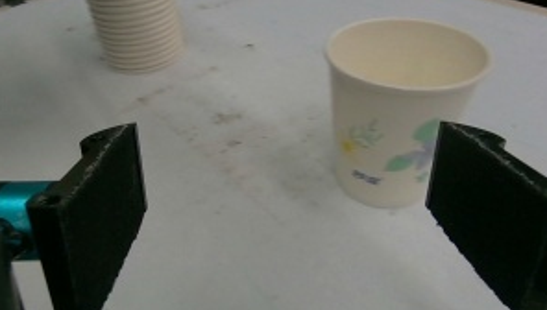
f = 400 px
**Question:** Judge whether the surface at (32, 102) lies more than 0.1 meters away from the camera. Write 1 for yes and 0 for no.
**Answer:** 1

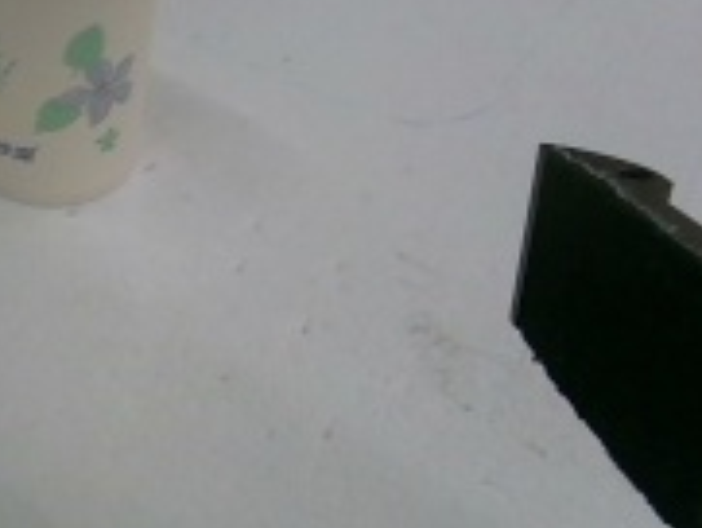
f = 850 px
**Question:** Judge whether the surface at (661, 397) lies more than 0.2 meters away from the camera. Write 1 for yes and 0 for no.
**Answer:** 0

